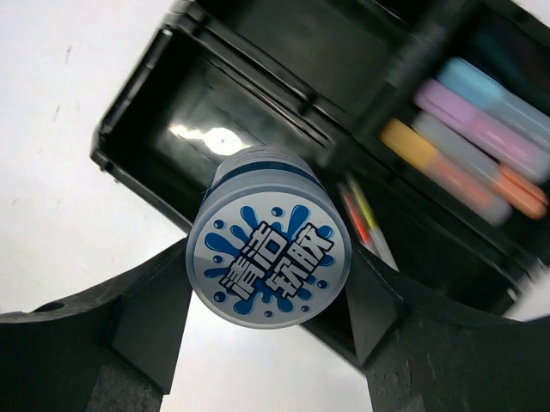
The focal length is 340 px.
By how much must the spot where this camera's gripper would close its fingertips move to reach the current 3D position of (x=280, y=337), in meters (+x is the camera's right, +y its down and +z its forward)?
(0.004, 0.108, 0.169)

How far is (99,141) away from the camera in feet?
0.84

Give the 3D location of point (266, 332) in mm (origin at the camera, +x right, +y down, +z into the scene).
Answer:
(-15, 123, 319)

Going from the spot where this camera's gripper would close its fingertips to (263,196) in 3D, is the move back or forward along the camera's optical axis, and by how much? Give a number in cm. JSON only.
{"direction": "back", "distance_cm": 3.0}

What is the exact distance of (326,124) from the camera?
0.22m

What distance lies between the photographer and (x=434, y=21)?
0.675ft

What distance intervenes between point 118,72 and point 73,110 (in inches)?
2.33

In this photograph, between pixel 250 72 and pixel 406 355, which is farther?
pixel 250 72

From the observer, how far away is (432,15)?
0.673ft

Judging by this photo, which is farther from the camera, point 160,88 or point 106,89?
point 106,89

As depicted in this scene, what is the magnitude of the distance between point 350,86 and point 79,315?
0.27 m

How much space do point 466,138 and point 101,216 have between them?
1.108ft

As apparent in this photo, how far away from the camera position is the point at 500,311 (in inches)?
10.26

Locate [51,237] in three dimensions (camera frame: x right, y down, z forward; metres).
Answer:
(-0.235, 0.034, 0.340)

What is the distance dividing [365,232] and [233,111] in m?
0.16

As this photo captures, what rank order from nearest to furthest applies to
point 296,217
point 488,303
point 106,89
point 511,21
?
point 296,217
point 511,21
point 488,303
point 106,89

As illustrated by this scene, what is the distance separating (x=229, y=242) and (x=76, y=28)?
31.8cm

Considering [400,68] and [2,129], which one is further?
[2,129]

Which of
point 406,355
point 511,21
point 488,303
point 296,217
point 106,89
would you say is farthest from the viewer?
point 106,89

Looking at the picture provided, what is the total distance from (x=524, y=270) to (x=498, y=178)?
8.2 cm

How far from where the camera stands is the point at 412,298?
82 millimetres

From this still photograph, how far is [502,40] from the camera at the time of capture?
0.22 metres

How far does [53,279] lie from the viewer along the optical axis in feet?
1.13

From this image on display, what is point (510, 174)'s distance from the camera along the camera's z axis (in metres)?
0.26

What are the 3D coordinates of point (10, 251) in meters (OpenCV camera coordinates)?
(-0.284, 0.051, 0.348)

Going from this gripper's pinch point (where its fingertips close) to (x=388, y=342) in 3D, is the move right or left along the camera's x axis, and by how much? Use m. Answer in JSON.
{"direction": "right", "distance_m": 0.033}

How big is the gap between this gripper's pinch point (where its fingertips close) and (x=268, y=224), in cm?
2.8
